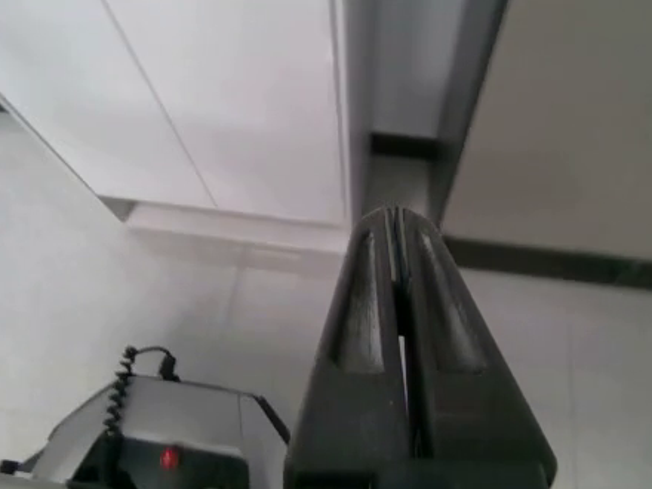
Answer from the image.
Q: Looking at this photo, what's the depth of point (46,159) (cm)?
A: 118.4 cm, roughly.
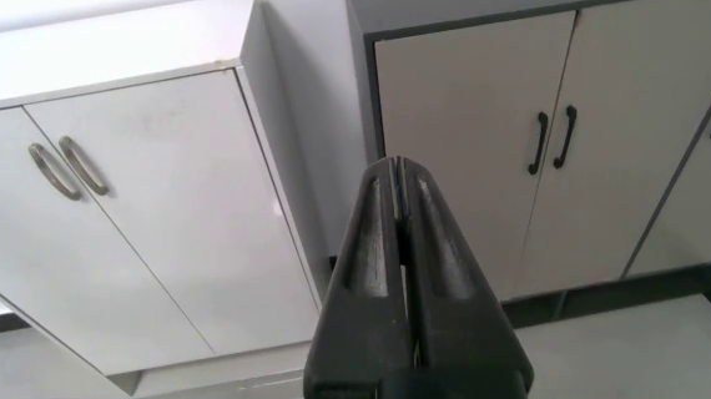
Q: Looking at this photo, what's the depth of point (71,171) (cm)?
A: 66.8 cm, roughly.
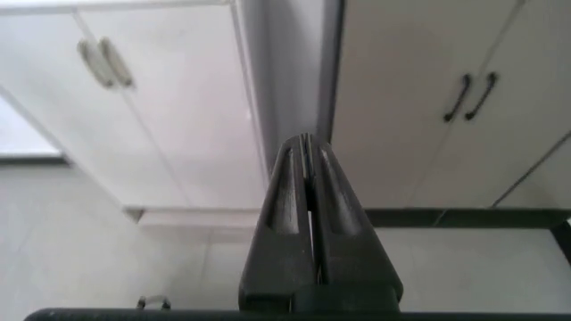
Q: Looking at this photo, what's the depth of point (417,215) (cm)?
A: 114.5 cm, roughly.
